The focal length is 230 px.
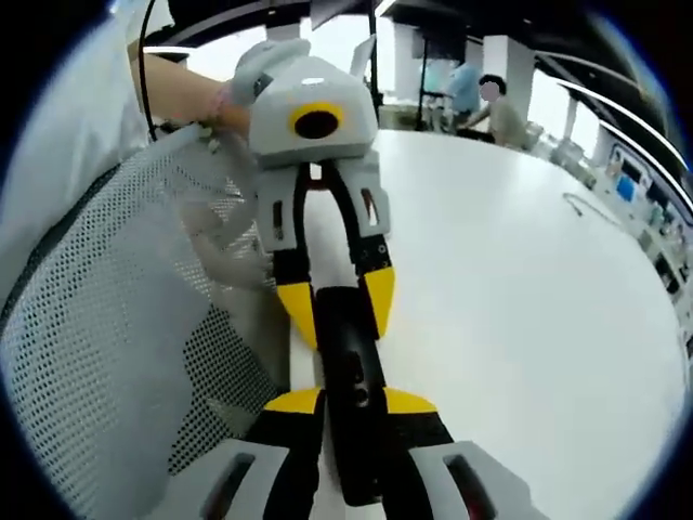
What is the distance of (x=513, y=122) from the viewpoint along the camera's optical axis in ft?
3.956

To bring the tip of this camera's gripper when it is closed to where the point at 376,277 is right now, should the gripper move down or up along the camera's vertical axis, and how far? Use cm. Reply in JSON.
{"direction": "up", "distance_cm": 5.6}

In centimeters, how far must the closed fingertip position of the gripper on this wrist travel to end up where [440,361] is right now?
6.0

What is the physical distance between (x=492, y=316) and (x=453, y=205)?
185 mm

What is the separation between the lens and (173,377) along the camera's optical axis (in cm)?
11.8

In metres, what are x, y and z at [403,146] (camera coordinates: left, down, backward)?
(-0.134, -0.320, -0.480)

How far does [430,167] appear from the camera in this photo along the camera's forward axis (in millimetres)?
388

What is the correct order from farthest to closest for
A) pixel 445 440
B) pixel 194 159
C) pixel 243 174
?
pixel 243 174
pixel 194 159
pixel 445 440

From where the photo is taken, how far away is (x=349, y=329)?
5.86 inches

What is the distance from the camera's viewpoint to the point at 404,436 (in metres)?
0.064

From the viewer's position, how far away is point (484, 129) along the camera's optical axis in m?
1.515

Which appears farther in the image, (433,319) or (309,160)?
(433,319)

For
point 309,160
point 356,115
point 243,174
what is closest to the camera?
point 356,115

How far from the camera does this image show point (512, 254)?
0.223m

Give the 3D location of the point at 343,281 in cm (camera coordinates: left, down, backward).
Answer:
(0.4, 0.3, -20.0)

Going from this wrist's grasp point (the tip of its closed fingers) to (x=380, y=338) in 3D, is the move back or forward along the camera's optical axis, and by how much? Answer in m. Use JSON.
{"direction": "forward", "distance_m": 0.036}

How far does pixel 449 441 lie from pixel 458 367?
10.0cm

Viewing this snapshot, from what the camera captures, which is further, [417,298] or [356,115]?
[417,298]

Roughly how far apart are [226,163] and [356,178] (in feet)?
0.492

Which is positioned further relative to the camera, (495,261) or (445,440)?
(495,261)

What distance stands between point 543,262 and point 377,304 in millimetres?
241

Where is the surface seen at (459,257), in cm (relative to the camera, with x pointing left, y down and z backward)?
(-11.7, -2.2, -21.9)

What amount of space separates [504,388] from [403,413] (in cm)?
10.9

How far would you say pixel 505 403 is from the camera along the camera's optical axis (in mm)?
120

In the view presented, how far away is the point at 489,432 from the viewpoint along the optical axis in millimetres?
108

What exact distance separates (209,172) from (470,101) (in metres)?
2.509

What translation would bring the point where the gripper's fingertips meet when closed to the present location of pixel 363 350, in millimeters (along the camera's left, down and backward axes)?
(2, -10, -12)
